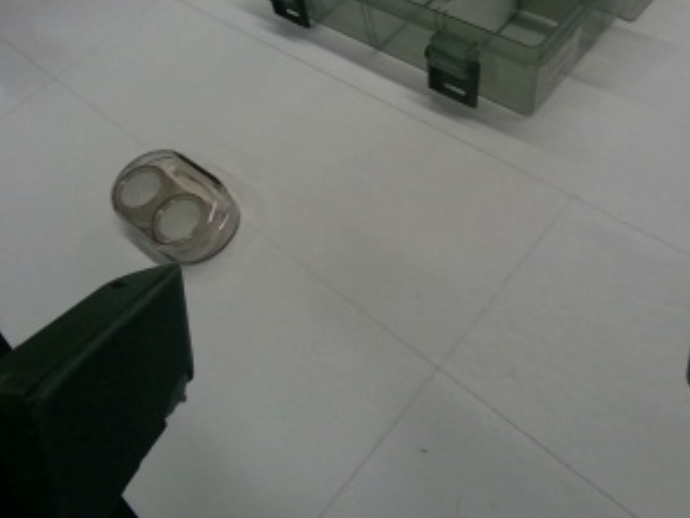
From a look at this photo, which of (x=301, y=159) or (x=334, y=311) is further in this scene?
(x=301, y=159)

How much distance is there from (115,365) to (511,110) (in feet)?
0.699

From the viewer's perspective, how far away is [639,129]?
0.695 feet

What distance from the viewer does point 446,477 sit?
16.8cm

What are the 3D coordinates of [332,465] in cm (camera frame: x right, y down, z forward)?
(-0.4, 7.3, 17.9)

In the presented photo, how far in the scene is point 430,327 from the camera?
194 mm

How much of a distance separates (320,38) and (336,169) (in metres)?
0.097

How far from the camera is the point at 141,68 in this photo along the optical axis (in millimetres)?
316

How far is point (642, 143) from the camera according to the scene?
20.8 centimetres

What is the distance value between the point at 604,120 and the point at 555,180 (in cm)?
4.0

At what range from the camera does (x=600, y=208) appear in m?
0.199

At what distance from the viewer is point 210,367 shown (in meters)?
0.209

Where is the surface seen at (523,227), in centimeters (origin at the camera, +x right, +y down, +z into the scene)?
(7.4, -1.3, 20.4)

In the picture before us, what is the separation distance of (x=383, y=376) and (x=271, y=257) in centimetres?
7.5

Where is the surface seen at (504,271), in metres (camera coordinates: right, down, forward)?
(0.064, 0.005, 0.197)

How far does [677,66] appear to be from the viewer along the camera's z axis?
0.732 feet

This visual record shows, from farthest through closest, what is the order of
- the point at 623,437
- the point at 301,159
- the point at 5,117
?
the point at 5,117 → the point at 301,159 → the point at 623,437

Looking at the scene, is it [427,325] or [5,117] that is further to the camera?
[5,117]

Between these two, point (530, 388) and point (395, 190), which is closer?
point (530, 388)

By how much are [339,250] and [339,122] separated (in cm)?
7.5

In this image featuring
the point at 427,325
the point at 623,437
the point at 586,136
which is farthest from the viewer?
the point at 586,136

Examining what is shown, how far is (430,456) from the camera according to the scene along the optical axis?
172 mm

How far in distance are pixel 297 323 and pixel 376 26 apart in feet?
0.510
